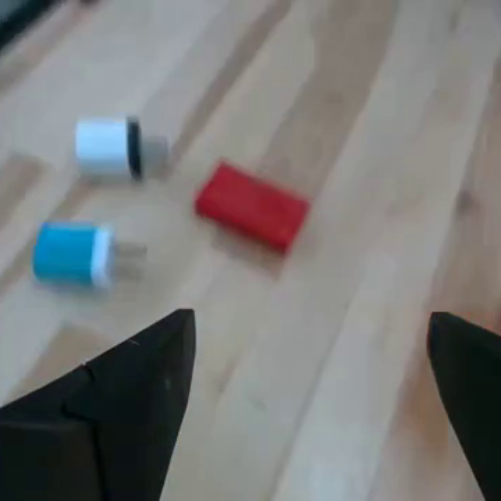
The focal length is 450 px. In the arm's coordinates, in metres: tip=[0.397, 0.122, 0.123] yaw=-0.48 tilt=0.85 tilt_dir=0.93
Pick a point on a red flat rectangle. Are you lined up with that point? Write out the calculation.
Red flat rectangle: pixel (252, 206)
Spot straight below the gripper: (241, 412)
Gap right in the picture ≈ 0.000 m
Gap up in the picture ≈ 0.112 m
Picture right, in the arm's axes = (cos(yaw), sin(yaw)) = (cos(-0.48), sin(-0.48)) = (0.887, -0.462)
Picture up, in the arm's axes = (-sin(yaw), cos(yaw)) = (0.462, 0.887)
Move = gap right · picture right + gap up · picture up = 0.000 · (0.887, -0.462) + 0.112 · (0.462, 0.887) = (0.052, 0.099) m
Target = tip + move = (0.397, 0.122) + (0.052, 0.099) = (0.449, 0.221) m
Distance to move = √(0.052² + 0.099²) = 0.112 m
Lined up (within 0.02 m)? 0.112 ≥ 0.02, so no
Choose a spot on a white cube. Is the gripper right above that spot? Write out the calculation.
White cube: pixel (110, 146)
Spot straight below the gripper: (241, 412)
Gap right in the picture ≈ -0.083 m
Gap up in the picture ≈ 0.135 m
Picture right, in the arm's axes = (cos(yaw), sin(yaw)) = (cos(-0.48), sin(-0.48)) = (0.887, -0.462)
Picture up, in the arm's axes = (-sin(yaw), cos(yaw)) = (0.462, 0.887)
Move = gap right · picture right + gap up · picture up = -0.083 · (0.887, -0.462) + 0.135 · (0.462, 0.887) = (-0.011, 0.158) m
Target = tip + move = (0.397, 0.122) + (-0.011, 0.158) = (0.386, 0.280) m
Distance to move = √((-0.011)² + 0.158²) = 0.158 m
Lined up (within 0.02 m)? 0.158 ≥ 0.02, so no
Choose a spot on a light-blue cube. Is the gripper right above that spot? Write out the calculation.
Light-blue cube: pixel (75, 253)
Spot straight below the gripper: (241, 412)
Gap right in the picture ≈ -0.088 m
Gap up in the picture ≈ 0.067 m
Picture right, in the arm's axes = (cos(yaw), sin(yaw)) = (cos(-0.48), sin(-0.48)) = (0.887, -0.462)
Picture up, in the arm's axes = (-sin(yaw), cos(yaw)) = (0.462, 0.887)
Move = gap right · picture right + gap up · picture up = -0.088 · (0.887, -0.462) + 0.067 · (0.462, 0.887) = (-0.047, 0.100) m
Target = tip + move = (0.397, 0.122) + (-0.047, 0.100) = (0.350, 0.222) m
Distance to move = √((-0.047)² + 0.100²) = 0.110 m
Lined up (within 0.02 m)? 0.110 ≥ 0.02, so no
